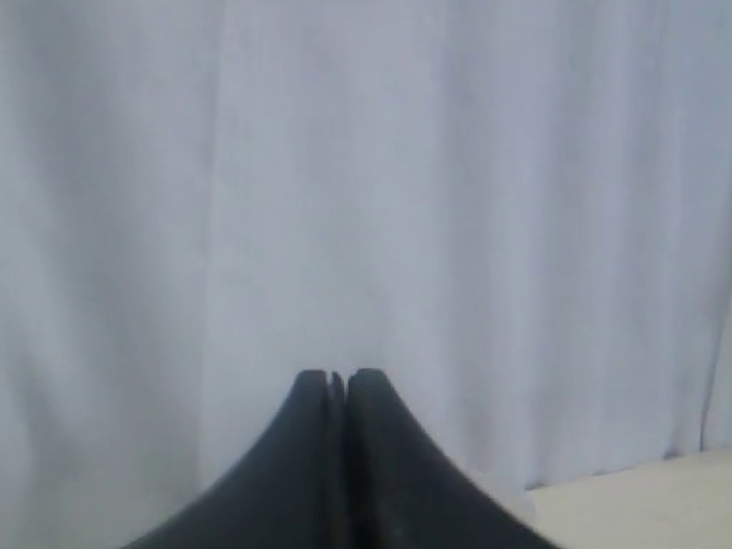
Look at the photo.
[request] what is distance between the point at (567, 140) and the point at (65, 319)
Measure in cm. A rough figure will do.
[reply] About 54 centimetres.
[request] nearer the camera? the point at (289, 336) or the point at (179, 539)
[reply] The point at (179, 539).
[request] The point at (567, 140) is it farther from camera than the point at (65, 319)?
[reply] Yes.
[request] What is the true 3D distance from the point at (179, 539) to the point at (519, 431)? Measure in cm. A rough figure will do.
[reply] About 80 centimetres.
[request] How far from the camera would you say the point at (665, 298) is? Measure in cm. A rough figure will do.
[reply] About 88 centimetres.
